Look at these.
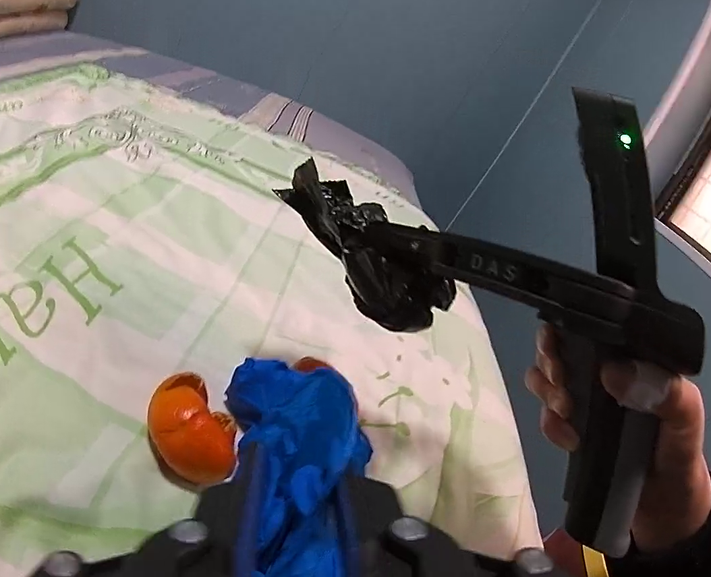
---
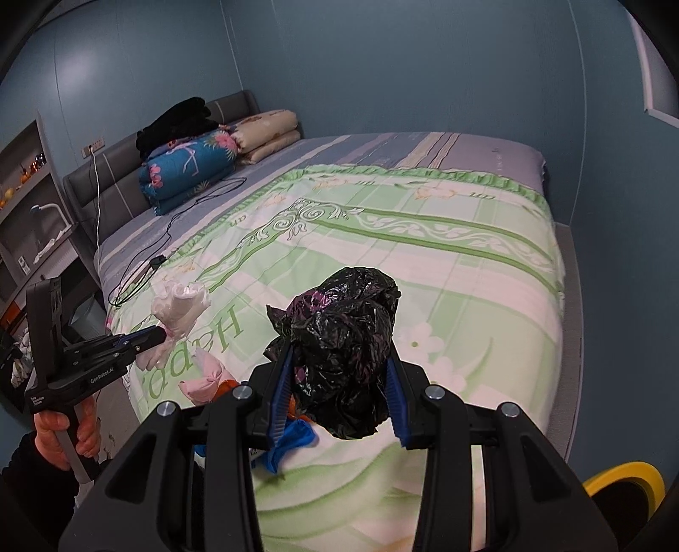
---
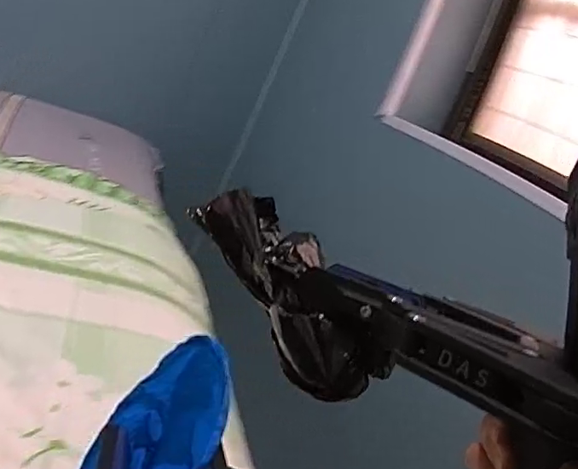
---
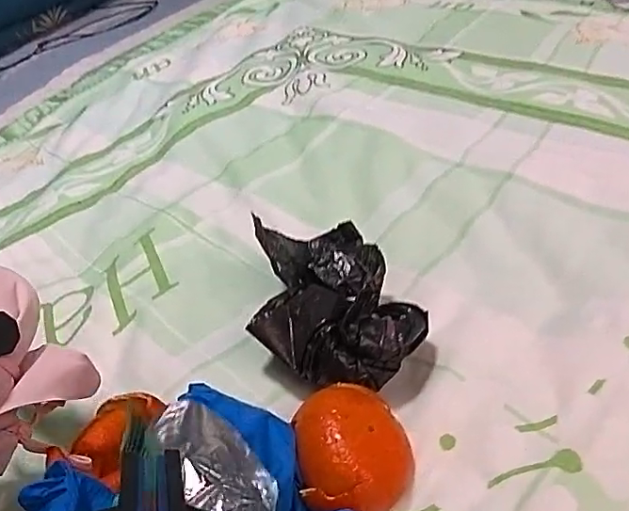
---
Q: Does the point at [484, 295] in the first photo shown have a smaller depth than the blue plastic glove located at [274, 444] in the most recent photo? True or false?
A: false
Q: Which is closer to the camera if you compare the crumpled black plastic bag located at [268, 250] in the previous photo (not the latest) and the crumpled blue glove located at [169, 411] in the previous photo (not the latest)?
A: crumpled blue glove
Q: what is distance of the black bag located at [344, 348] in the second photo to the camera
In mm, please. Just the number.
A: 98
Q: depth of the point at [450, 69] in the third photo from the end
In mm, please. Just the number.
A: 1033
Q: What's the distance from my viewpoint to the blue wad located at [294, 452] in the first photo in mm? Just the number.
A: 110
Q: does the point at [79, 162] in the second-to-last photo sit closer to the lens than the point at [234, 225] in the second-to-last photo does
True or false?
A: false
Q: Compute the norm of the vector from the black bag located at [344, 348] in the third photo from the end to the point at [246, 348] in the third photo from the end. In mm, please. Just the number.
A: 324
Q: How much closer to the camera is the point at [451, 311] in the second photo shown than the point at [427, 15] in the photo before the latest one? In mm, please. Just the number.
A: 752
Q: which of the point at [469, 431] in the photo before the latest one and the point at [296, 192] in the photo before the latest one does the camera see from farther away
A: point at [296, 192] in the photo before the latest one
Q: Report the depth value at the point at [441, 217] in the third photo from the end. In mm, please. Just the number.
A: 513
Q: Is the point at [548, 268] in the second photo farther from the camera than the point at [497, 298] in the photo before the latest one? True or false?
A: false
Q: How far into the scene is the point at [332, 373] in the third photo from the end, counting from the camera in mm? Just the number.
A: 97
